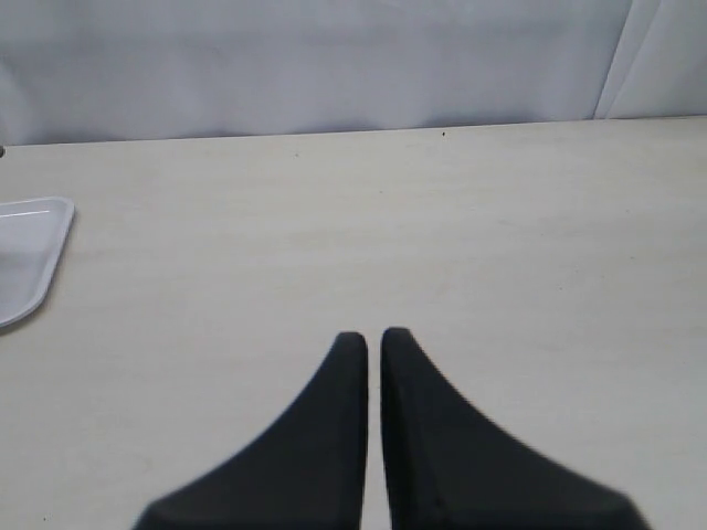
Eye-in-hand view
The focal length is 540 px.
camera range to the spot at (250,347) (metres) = 0.384
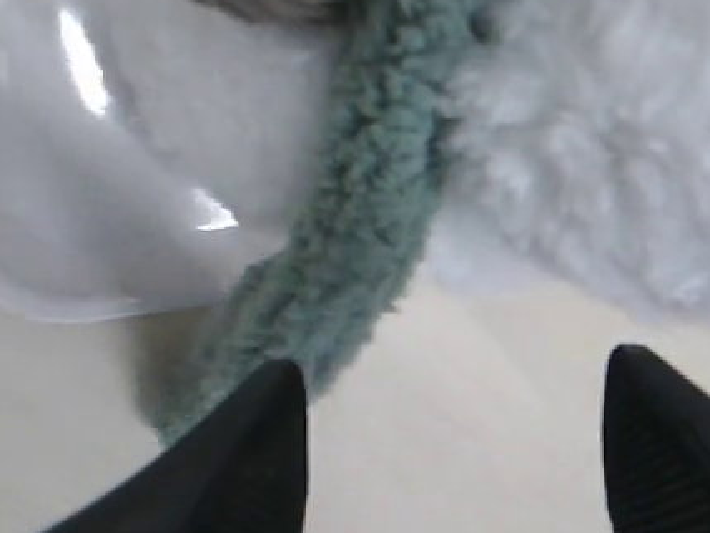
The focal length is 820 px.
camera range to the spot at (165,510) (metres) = 0.079
